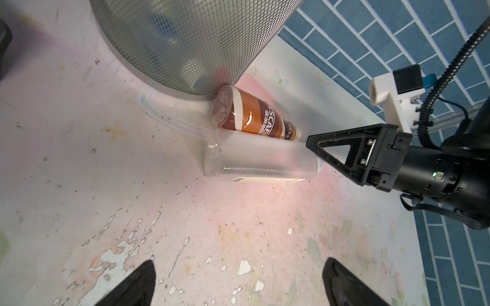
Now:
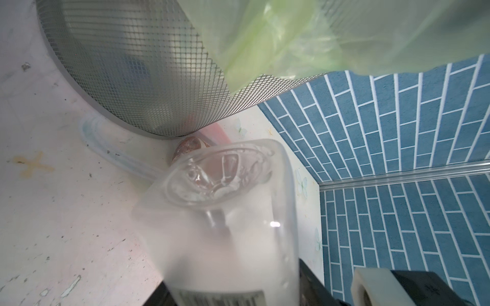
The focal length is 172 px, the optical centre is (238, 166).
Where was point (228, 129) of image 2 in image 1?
[266, 82]
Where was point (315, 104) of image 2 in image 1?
[376, 20]
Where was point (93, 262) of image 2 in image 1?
[167, 202]
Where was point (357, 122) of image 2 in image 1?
[453, 20]
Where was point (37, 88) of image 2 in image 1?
[106, 75]
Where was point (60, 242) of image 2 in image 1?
[142, 186]
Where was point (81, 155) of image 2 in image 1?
[144, 121]
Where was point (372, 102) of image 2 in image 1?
out of view
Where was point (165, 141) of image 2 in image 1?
[205, 102]
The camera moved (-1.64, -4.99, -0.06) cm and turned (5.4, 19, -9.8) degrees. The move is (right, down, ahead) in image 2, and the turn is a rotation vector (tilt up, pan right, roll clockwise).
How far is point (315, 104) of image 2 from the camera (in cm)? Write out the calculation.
Same point in image 1: (376, 20)
Lens distortion: small, but non-square pixels can throw off triangulation
Estimated depth ≈ 48.8 cm
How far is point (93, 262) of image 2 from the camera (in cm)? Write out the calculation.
Same point in image 1: (167, 202)
Lens distortion: small, but non-square pixels can throw off triangulation
Estimated depth ≈ 17.0 cm
